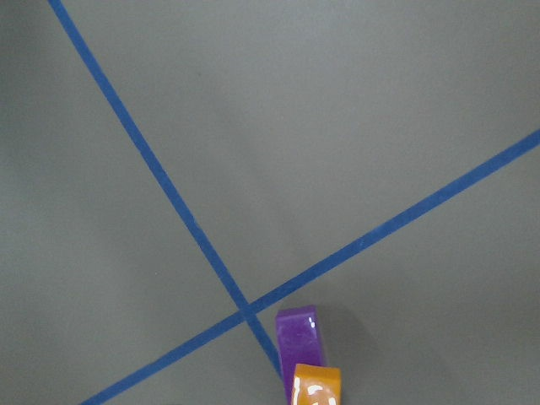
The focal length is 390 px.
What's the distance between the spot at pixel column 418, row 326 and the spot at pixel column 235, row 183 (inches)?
7.1

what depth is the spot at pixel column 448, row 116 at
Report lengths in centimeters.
29.0

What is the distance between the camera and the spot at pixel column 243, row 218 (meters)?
0.318

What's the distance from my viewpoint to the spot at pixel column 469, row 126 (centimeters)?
28.8

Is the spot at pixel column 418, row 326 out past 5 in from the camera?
yes

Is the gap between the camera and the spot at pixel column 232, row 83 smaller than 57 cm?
yes

